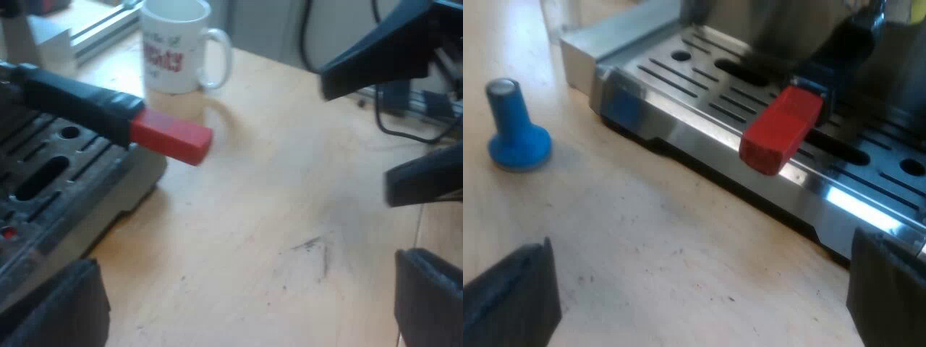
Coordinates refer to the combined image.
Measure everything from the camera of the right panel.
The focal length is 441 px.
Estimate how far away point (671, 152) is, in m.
0.402
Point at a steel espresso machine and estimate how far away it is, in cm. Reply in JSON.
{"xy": [702, 138], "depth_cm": 34.8}
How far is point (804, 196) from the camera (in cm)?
31.6
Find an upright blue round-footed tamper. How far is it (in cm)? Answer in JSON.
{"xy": [516, 130], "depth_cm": 35.5}
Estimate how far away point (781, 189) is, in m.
0.325
